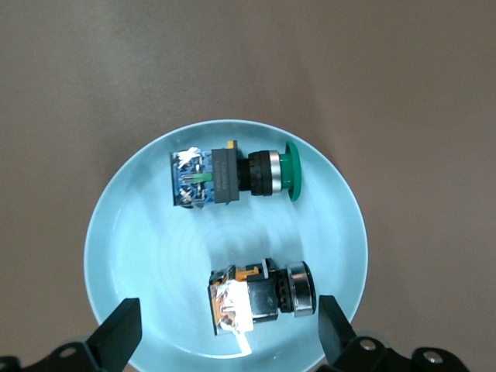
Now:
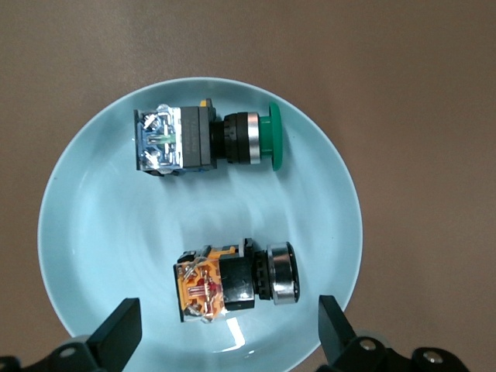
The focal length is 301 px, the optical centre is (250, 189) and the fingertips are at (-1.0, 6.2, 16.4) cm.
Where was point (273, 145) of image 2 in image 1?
[293, 181]
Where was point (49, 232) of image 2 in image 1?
[93, 257]
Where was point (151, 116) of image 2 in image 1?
[184, 157]
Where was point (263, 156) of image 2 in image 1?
[283, 189]
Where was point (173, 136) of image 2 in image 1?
[205, 175]
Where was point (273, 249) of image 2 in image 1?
[292, 268]
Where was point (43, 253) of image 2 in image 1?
[89, 275]
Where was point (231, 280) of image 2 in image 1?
[258, 298]
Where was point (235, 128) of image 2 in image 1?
[260, 167]
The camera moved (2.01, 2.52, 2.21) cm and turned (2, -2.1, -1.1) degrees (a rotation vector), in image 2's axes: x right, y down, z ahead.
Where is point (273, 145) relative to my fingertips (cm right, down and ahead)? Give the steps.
Match in image 1: (293, 181)
Lens distortion: small
With the camera's turn undone = (293, 181) rotated by (-2, 2.1, 1.1) degrees = (304, 192)
Shift in y = 192 − 145 = 47 px
Pixels from centre = 192 − 189 = 3 px
Depth = (focal length × move down − pixels from centre × move ahead) ÷ shift = (301 × 2.52 − 3 × 2.21) ÷ 47 = (758.52 − 6.63) ÷ 47 = 751.89 ÷ 47 = 16.0 cm
Right of the camera = (x − centre x) × depth ÷ focal length = (273 − 250) × 16.0 ÷ 301 = 1.2 cm
Down from the camera = (y − centre y) × depth ÷ focal length = (145 − 189) × 16.0 ÷ 301 = -2.3 cm
Offset = (right, down, depth) − fingertips = (1.2, -2.3, 16.0) − (-1.0, 6.2, 16.4) = (2.2, -8.5, -0.4) cm
Between the fingers? no
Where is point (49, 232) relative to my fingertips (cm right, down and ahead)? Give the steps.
Match in image 1: (93, 257)
Lens distortion: small
With the camera's turn undone = (93, 257) rotated by (-2, 2.1, 1.1) degrees = (104, 264)
Shift in x = 104 − 49 = 55 px
Pixels from centre = 104 − 250 = -146 px
Depth = (focal length × move right − pixels from centre × move ahead) ÷ shift = (301 × 2.01 − (-146) × 2.21) ÷ 55 = (605.01 − (-322.66)) ÷ 55 = 927.67 ÷ 55 = 16.9 cm
Right of the camera = (x − centre x) × depth ÷ focal length = (49 − 250) × 16.9 ÷ 301 = -11.3 cm
Down from the camera = (y − centre y) × depth ÷ focal length = (232 − 189) × 16.9 ÷ 301 = 2.4 cm
Offset = (right, down, depth) − fingertips = (-11.3, 2.4, 16.9) − (-1.0, 6.2, 16.4) = (-10.3, -3.8, 0.5) cm
Between the fingers? no
